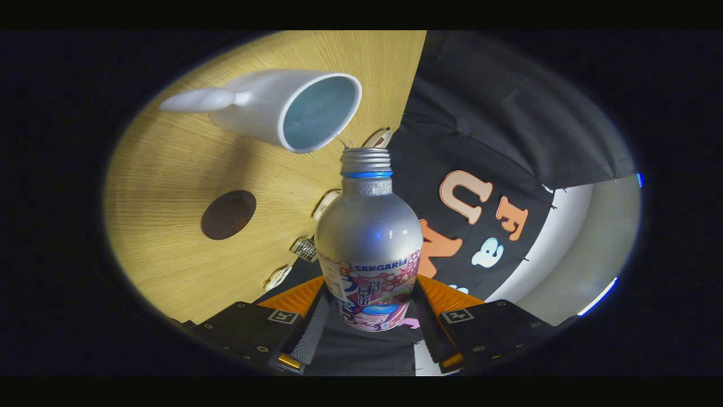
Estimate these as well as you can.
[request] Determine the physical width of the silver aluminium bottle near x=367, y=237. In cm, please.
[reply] Around 5.3 cm across.
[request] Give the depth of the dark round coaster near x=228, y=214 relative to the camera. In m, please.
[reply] Its depth is about 0.248 m.
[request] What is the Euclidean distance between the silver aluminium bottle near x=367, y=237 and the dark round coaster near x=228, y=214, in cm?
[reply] Roughly 27.4 cm in a straight line.
